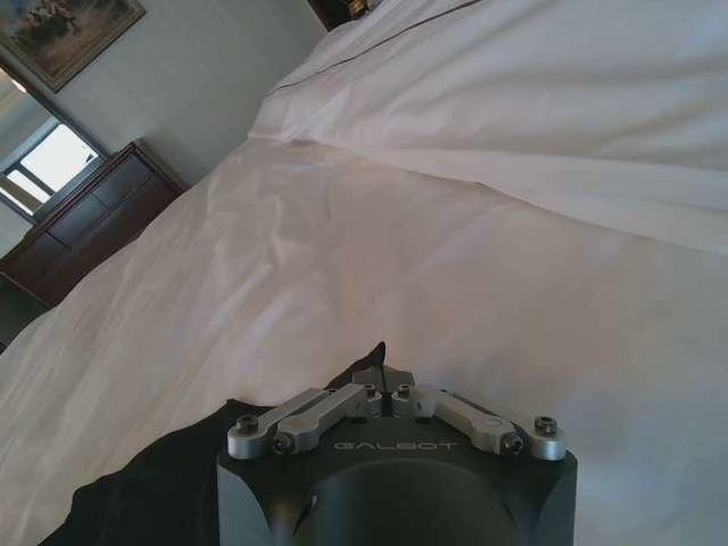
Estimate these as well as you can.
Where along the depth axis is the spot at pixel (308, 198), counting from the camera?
Close to 62.6 cm.

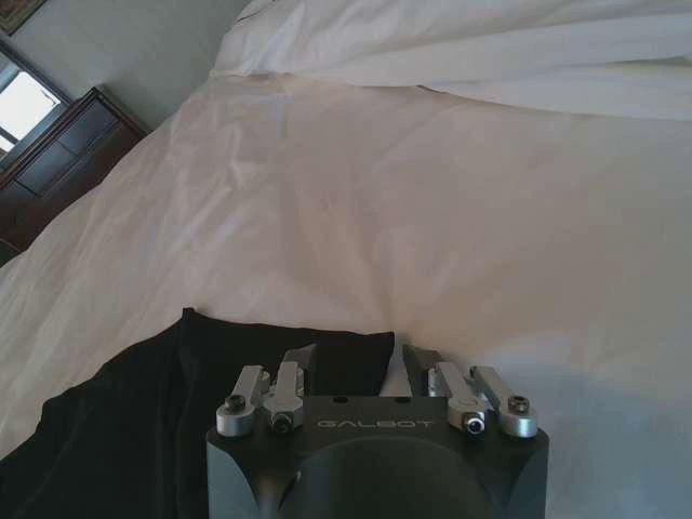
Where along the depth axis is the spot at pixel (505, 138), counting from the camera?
Close to 25.0 cm.

